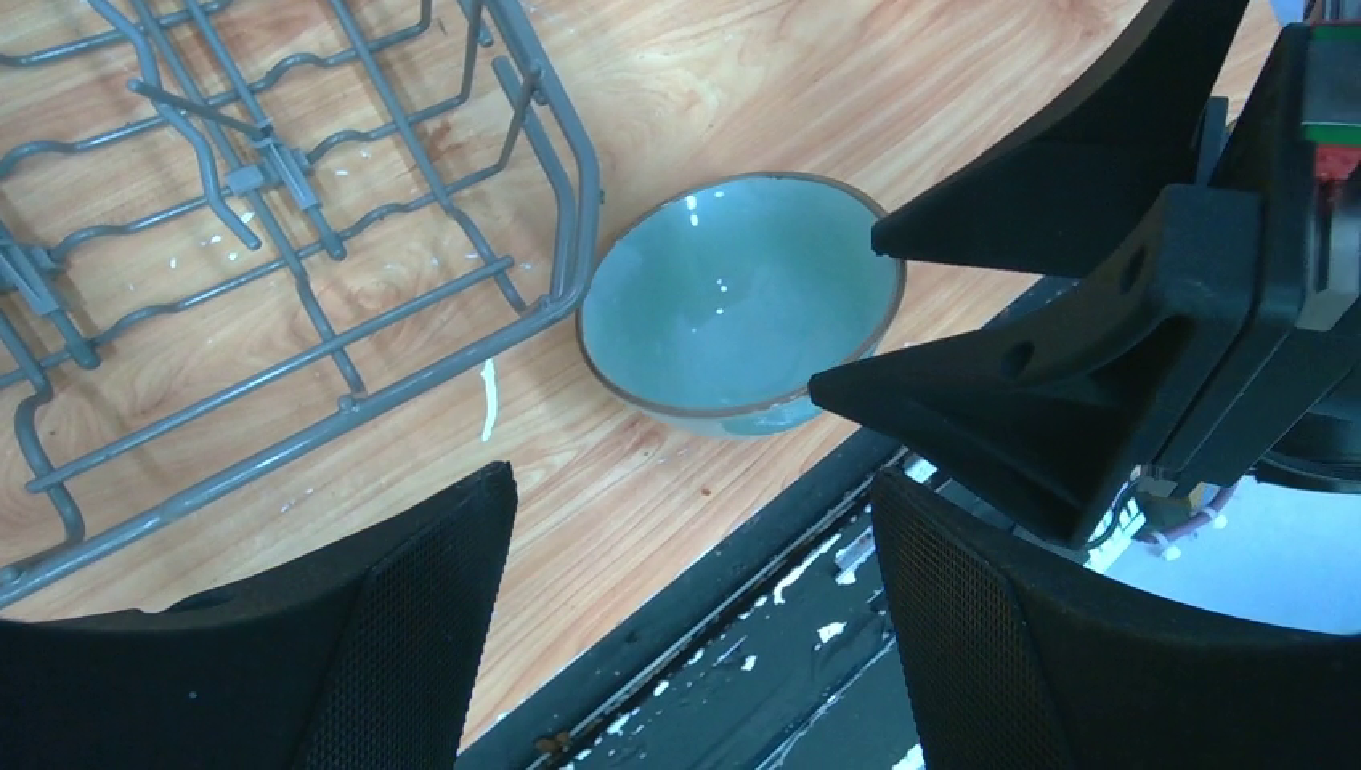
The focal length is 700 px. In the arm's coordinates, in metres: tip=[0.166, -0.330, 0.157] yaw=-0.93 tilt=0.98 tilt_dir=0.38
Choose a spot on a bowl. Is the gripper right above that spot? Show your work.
Bowl: pixel (743, 295)
Where the gripper would land: (565, 453)
Gap right in the picture: about 0.063 m
Gap up in the picture: about 0.066 m
Picture right, in the arm's axes = (cos(yaw), sin(yaw)) = (cos(-0.93), sin(-0.93)) = (0.598, -0.802)
Picture up, in the arm's axes = (-sin(yaw), cos(yaw)) = (0.802, 0.598)
Move = gap right * picture right + gap up * picture up = 0.063 * (0.598, -0.802) + 0.066 * (0.802, 0.598) = (0.091, -0.011) m
New position = tip + move = (0.166, -0.330) + (0.091, -0.011) = (0.257, -0.341) m
Length of the move = sqrt(0.091^2 + (-0.011)^2) = 0.092 m
Lined up (within 0.02 m)? 0.092 >= 0.02, so no
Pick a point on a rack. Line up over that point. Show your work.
Rack: pixel (272, 167)
Where the gripper would land: (565, 453)
Gap right in the picture: about -0.109 m
Gap up in the picture: about 0.099 m
Picture right, in the arm's axes = (cos(yaw), sin(yaw)) = (cos(-0.93), sin(-0.93)) = (0.598, -0.802)
Picture up, in the arm's axes = (-sin(yaw), cos(yaw)) = (0.802, 0.598)
Move = gap right * picture right + gap up * picture up = -0.109 * (0.598, -0.802) + 0.099 * (0.802, 0.598) = (0.014, 0.147) m
New position = tip + move = (0.166, -0.330) + (0.014, 0.147) = (0.180, -0.183) m
Length of the move = sqrt(0.014^2 + 0.147^2) = 0.148 m
Already lined up (within 0.02 m)? 0.148 >= 0.02, so no
